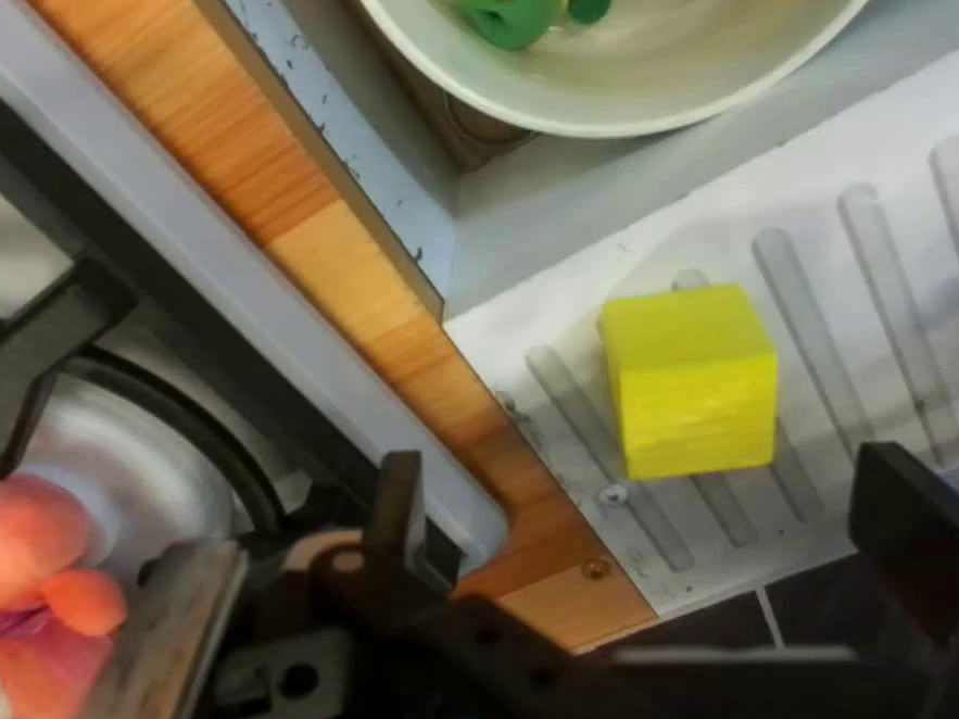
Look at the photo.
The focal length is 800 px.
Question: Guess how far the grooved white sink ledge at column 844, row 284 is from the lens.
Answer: 6.7 in

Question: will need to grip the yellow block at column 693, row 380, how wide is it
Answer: 1.2 in

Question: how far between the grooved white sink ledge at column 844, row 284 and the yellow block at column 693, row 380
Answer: 1.9 in

